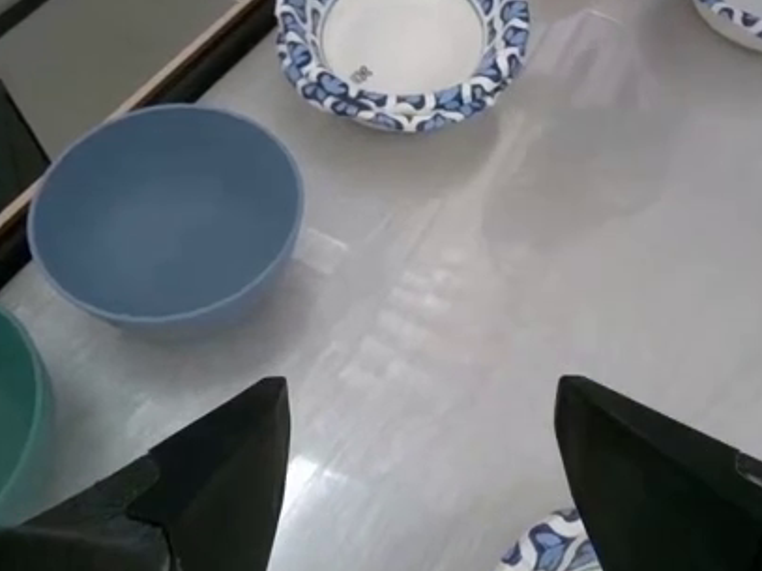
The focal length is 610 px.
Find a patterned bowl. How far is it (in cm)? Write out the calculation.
Location: (401, 27)
Opposite edges: (278, 45), (525, 45)
Apparent size = 525 − 278 = 247 px
Real size ≈ 18.5 cm
Distance from the camera = focal length × real size / apparent size = 610 × 18.5 / 247 = 45.7 cm
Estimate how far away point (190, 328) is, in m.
0.333
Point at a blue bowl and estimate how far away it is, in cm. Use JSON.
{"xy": [167, 204], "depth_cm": 40.6}
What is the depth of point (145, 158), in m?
0.389
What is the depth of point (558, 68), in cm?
52.9
